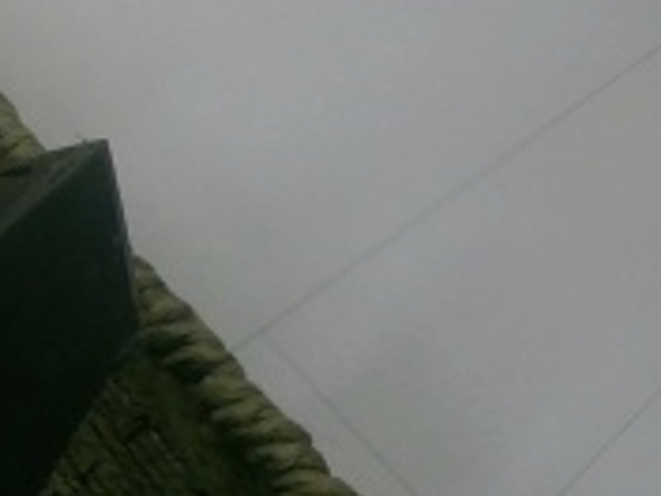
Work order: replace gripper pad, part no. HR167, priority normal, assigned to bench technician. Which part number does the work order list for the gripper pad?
HR167
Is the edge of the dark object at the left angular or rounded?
It is angular, with straight edges meeting at a sharp corner.
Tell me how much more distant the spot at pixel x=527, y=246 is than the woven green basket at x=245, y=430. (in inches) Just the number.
6.3
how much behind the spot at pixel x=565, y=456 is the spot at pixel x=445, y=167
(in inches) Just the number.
2.4
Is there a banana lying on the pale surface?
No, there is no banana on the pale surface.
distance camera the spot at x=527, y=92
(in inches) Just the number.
11.6
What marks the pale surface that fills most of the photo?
Thin, straight grey lines run across it, like joints between tiles.
